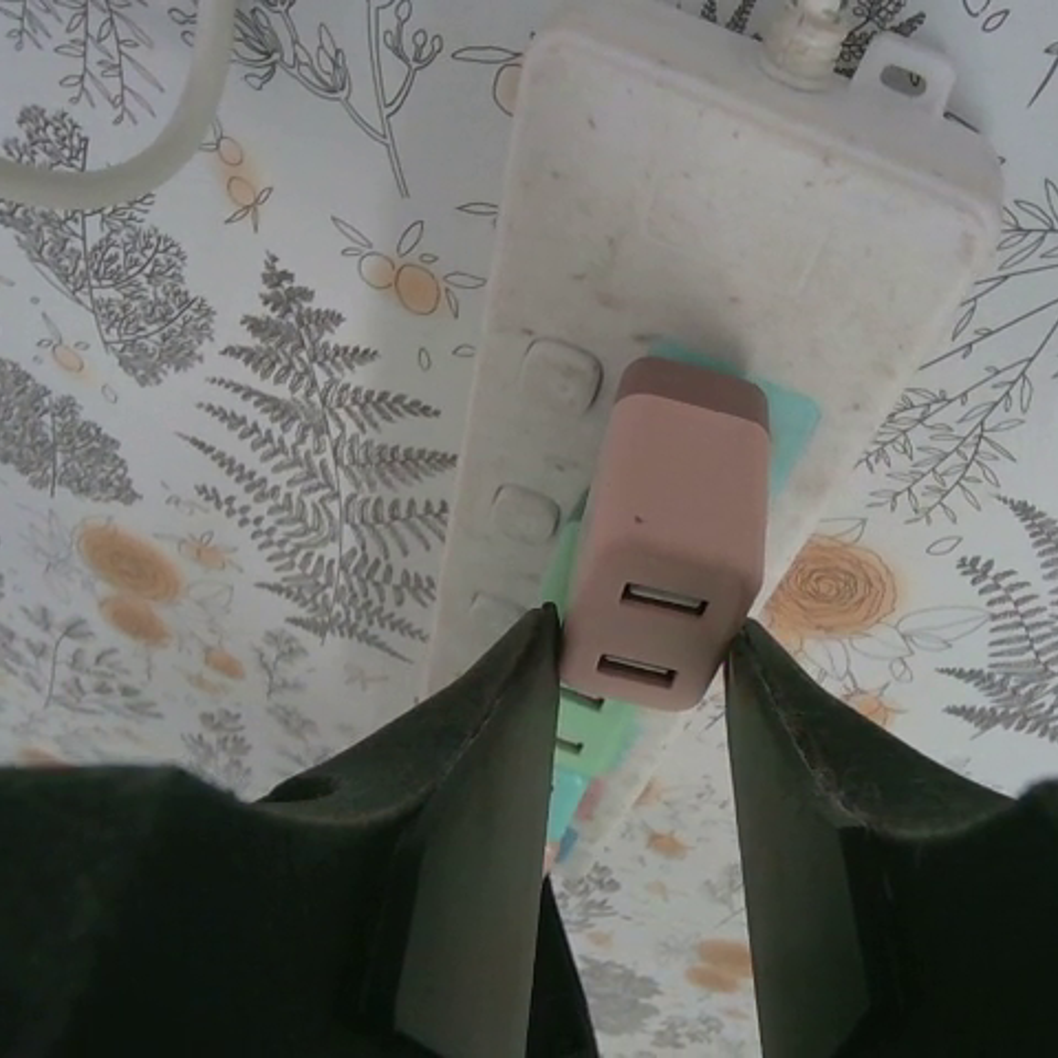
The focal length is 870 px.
Of left or right, which half of the picture contains the power strip?
A) right B) left
A)
Suppose the image were accidentally flipped top-to-bottom. On which side of centre would the power strip then be, right or left?
A) right B) left
A)
